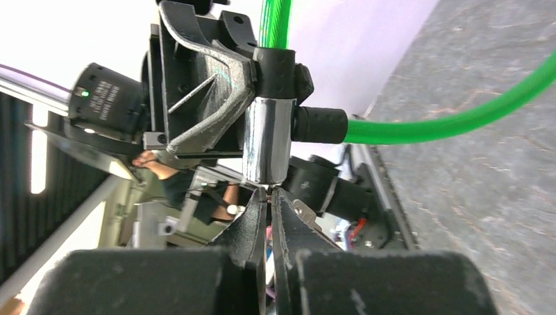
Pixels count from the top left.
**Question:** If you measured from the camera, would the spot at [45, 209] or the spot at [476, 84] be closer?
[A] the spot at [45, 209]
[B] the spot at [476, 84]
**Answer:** [B] the spot at [476, 84]

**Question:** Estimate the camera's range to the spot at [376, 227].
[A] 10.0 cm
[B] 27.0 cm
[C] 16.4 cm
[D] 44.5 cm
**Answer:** [D] 44.5 cm

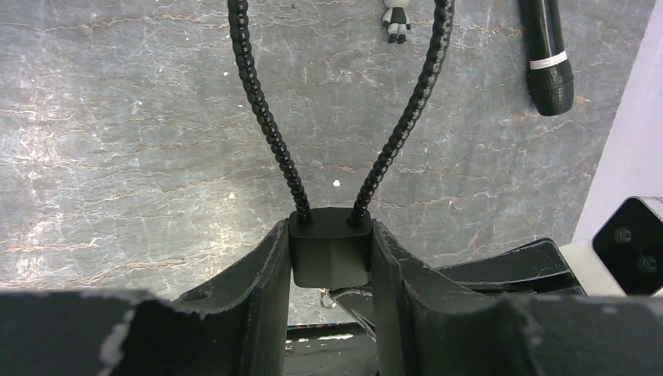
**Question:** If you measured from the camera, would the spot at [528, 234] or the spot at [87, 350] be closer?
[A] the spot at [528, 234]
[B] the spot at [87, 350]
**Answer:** [B] the spot at [87, 350]

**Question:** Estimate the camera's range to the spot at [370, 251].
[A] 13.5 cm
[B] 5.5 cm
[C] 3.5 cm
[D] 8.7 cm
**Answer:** [A] 13.5 cm

